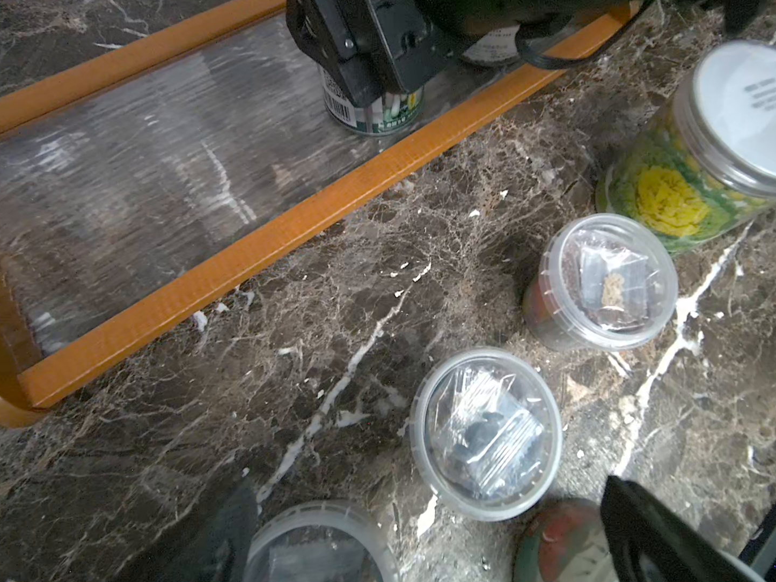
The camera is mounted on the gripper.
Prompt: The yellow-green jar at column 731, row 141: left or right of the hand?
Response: right

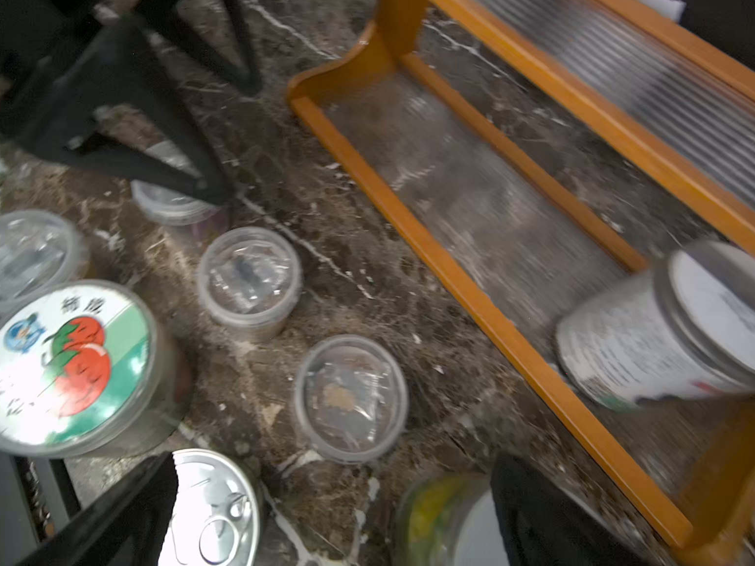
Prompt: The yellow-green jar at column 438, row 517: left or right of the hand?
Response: right

